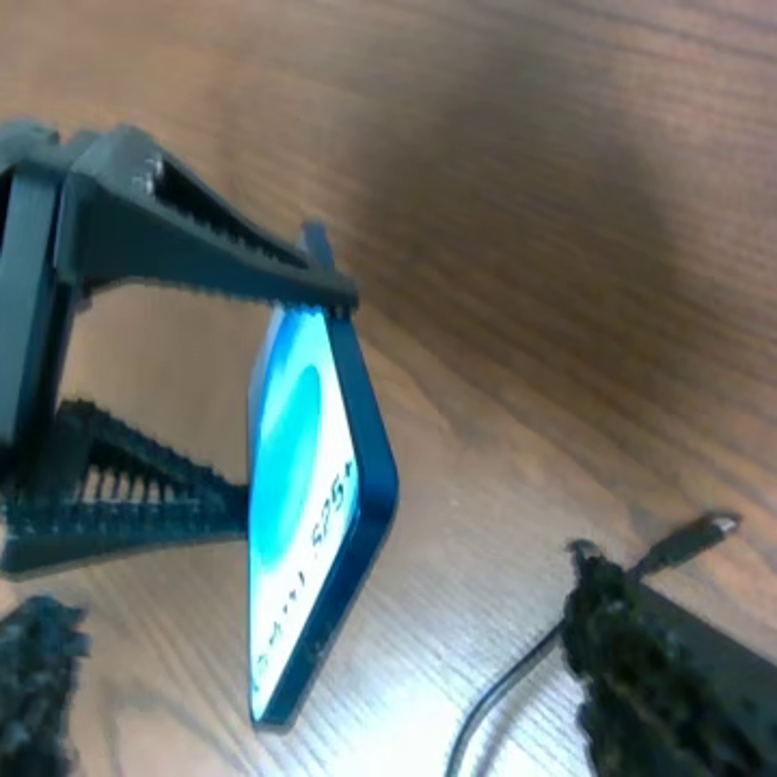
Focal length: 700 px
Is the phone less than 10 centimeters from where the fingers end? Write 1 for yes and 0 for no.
1
